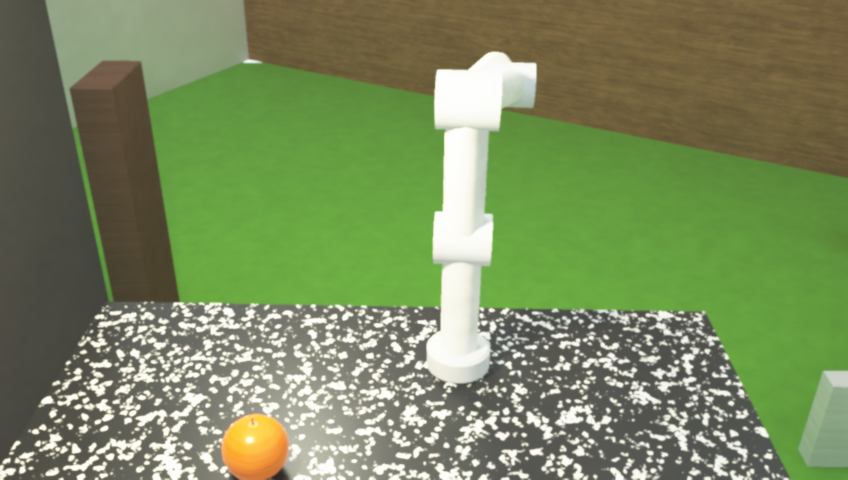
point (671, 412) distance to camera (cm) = 103.6
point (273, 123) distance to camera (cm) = 405.2
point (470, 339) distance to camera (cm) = 106.9
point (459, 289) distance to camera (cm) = 102.6
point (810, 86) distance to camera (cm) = 348.6
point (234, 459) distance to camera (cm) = 89.1
